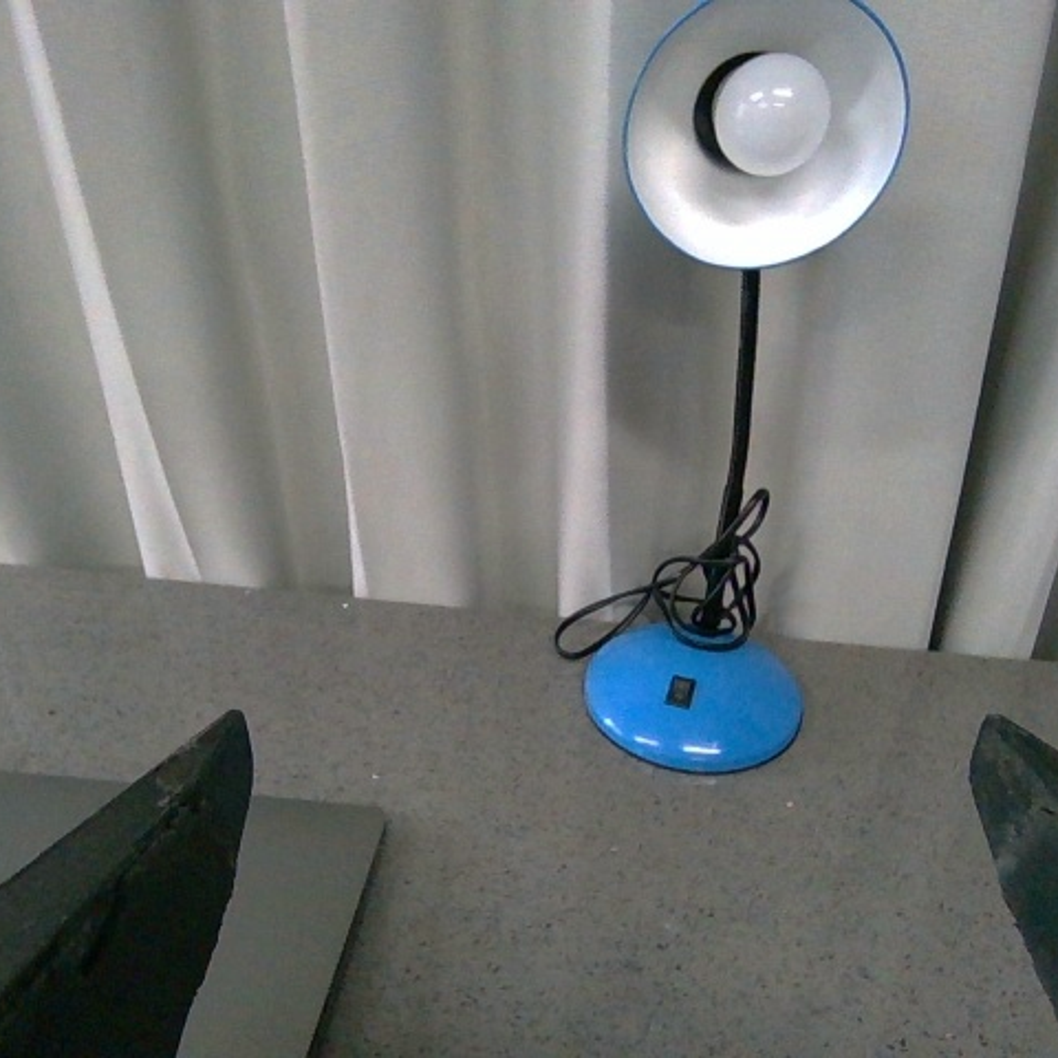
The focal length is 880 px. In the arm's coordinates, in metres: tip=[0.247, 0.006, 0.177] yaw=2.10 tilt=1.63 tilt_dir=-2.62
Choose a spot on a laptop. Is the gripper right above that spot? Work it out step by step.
Laptop: pixel (292, 904)
Where the gripper would land: below the picture
Error right in the picture ≈ -0.125 m
Error up in the picture ≈ 0.217 m
Picture right, in the arm's axes = (cos(yaw), sin(yaw)) = (cos(2.10), sin(2.10)) = (-0.505, 0.863)
Picture up, in the arm's axes = (-sin(yaw), cos(yaw)) = (-0.863, -0.505)
Move = error right · picture right + error up · picture up = -0.125 · (-0.505, 0.863) + 0.217 · (-0.863, -0.505) = (-0.124, -0.217) m
Target = tip + move = (0.247, 0.006) + (-0.124, -0.217) = (0.123, -0.211) m
Distance to move = √((-0.124)² + (-0.217)²) = 0.250 m
Lined up (within 0.02 m)? 0.250 ≥ 0.02, so no
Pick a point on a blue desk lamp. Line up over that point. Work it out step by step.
Blue desk lamp: pixel (695, 702)
Where the gripper would land: below the picture
Error right in the picture ≈ 0.090 m
Error up in the picture ≈ 0.347 m
Picture right, in the arm's axes = (cos(yaw), sin(yaw)) = (cos(2.10), sin(2.10)) = (-0.505, 0.863)
Picture up, in the arm's axes = (-sin(yaw), cos(yaw)) = (-0.863, -0.505)
Move = error right · picture right + error up · picture up = 0.090 · (-0.505, 0.863) + 0.347 · (-0.863, -0.505) = (-0.345, -0.098) m
Target = tip + move = (0.247, 0.006) + (-0.345, -0.098) = (-0.098, -0.092) m
Distance to move = √((-0.345)² + (-0.098)²) = 0.359 m
Lined up already (within 0.02 m)? 0.359 ≥ 0.02, so no
